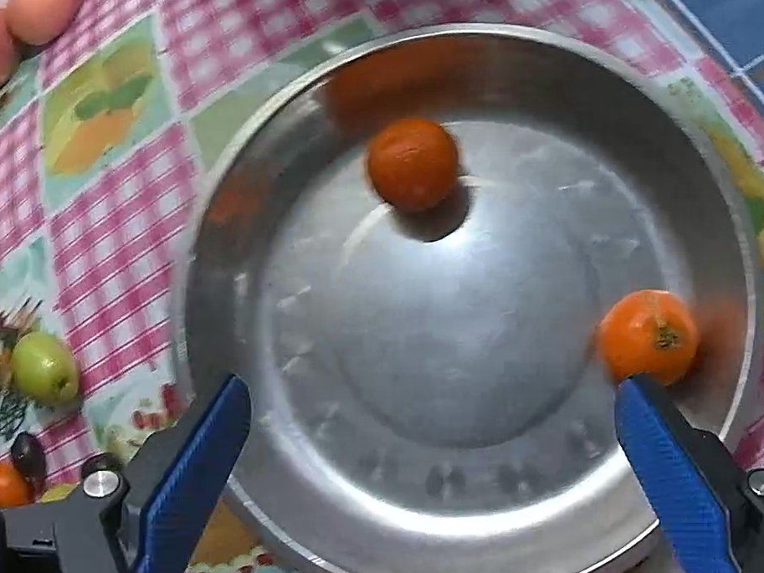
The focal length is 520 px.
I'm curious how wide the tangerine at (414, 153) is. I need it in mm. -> 37 mm
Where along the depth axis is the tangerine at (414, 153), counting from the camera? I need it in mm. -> 199 mm
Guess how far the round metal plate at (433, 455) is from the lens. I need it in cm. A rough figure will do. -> 20 cm
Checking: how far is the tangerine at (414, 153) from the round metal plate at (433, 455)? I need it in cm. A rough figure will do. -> 12 cm
